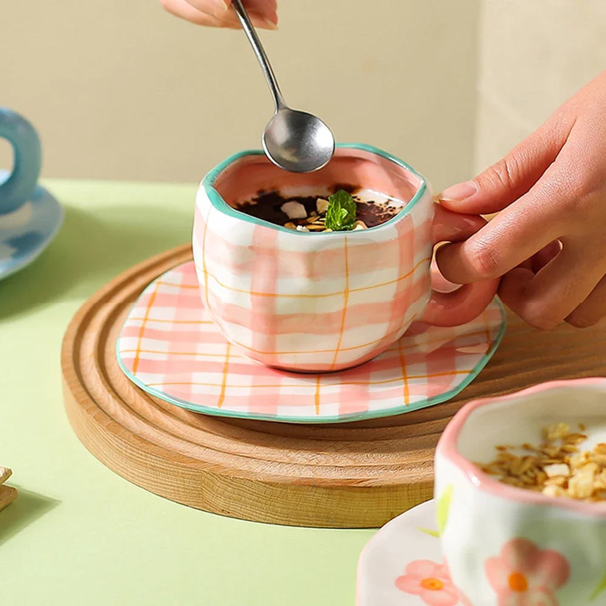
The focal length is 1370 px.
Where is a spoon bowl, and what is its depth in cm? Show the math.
Position in the image: (298, 141)
Edges: (265, 128), (332, 155)
Size in the image = √((332 − 265)² + (155 − 128)²) = 72 px
Physical size ≈ 3.0 cm
Distance = focal length × physical size / size in the image = 1370 × 3.0 / 72 = 57.1 cm
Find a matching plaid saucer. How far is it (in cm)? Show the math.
Position in the image: (274, 394)
Edges: (116, 352), (474, 376)
Size in the image = √((474 − 116)² + (376 − 352)²) = 359 px
Physical size ≈ 13.9 cm
Distance = focal length × physical size / size in the image = 1370 × 13.9 / 359 = 53.0 cm
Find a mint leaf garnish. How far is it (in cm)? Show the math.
Position in the image: (340, 212)
Edges: (338, 231), (343, 189)
Size in the image = √((343 − 338)² + (231 − 189)²) = 42 px
Physical size ≈ 1.6 cm
Distance = focal length × physical size / size in the image = 1370 × 1.6 / 42 = 52.2 cm
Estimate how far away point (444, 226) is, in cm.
53.1
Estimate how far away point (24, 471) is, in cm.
50.0
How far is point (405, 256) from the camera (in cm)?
50.8
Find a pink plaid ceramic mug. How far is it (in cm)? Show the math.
Position in the image: (324, 269)
Edges: (193, 253), (496, 282)
Size in the image = √((496 − 193)² + (282 − 253)²) = 304 px
Physical size ≈ 11.4 cm
Distance = focal length × physical size / size in the image = 1370 × 11.4 / 304 = 51.4 cm
